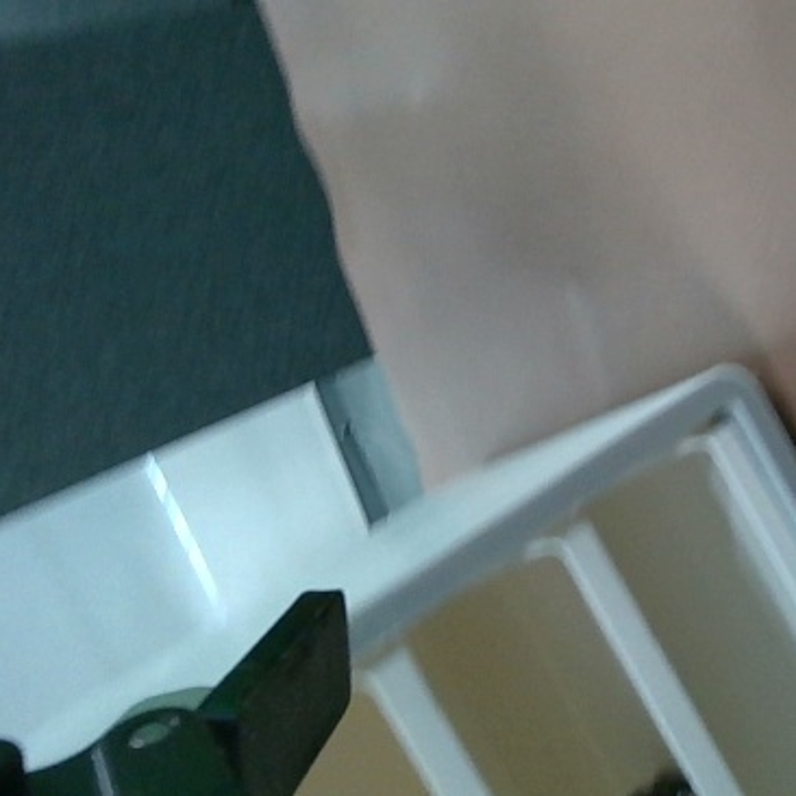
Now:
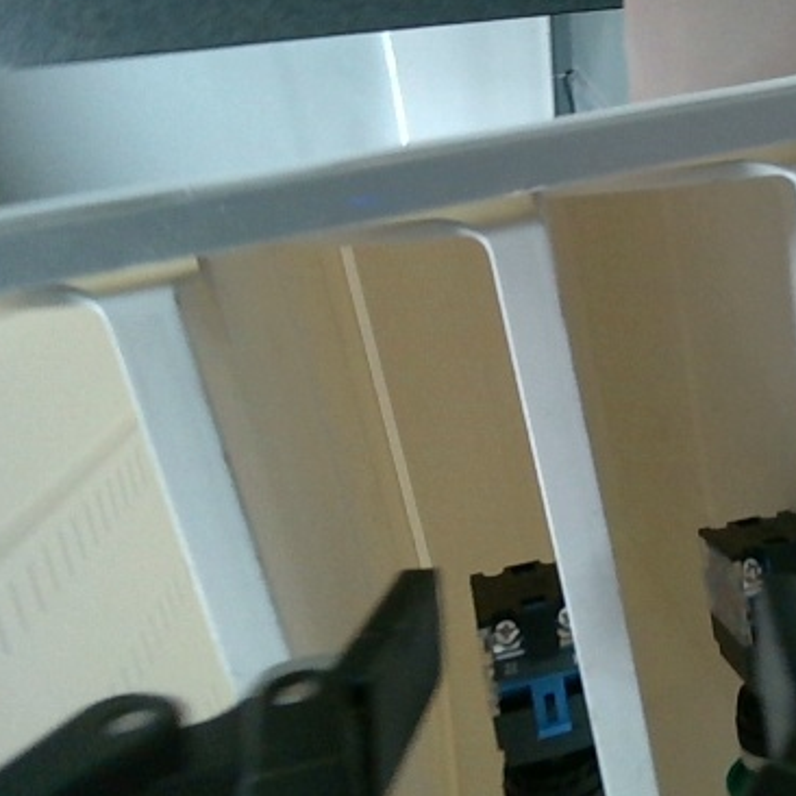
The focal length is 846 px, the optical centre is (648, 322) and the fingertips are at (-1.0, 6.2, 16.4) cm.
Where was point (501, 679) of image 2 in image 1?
out of view
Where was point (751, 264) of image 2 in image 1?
[559, 602]
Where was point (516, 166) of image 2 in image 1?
[373, 623]
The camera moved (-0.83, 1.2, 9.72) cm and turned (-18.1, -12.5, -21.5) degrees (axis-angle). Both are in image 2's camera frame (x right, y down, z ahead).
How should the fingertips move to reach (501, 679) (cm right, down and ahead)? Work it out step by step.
Match in image 1: out of view, so can't triangulate
Depth by eye: about 21.5 cm
Right of the camera = (x - centre x) * depth / focal length = (501 - 648) * 21.5 / 846 = -3.7 cm
Down from the camera = (y - centre y) * depth / focal length = (679 - 322) * 21.5 / 846 = 9.1 cm
From the fingertips = (right, down, depth) - fingertips = (-3.7, 9.1, 21.5) - (-1.0, 6.2, 16.4) = (-2.7, 2.9, 5.1) cm
Would the fingertips close on that exact spot? no
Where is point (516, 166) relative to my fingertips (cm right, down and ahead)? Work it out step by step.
Match in image 1: (373, 623)
Lens distortion: small
With the camera's turn undone = (373, 623) rotated by (18.1, 12.5, 21.5) degrees = (537, 265)
Parallax in y = 265 - 166 = 99 px
Pixels from centre = 265 - 322 = -57 px
Depth = (focal length * move down - pixels from centre * move ahead) / parallax = (846 * 1.2 - (-57) * 9.72) / 99 = (1015.2 - (-554.04)) / 99 = 1569.24 / 99 = 15.9 cm
Right of the camera = (x - centre x) * depth / focal length = (516 - 648) * 15.9 / 846 = -2.5 cm
Down from the camera = (y - centre y) * depth / focal length = (166 - 322) * 15.9 / 846 = -2.9 cm
From the fingertips = (right, down, depth) - fingertips = (-2.5, -2.9, 15.9) - (-1.0, 6.2, 16.4) = (-1.5, -9.1, -0.5) cm
Would the fingertips close on that exact spot? no
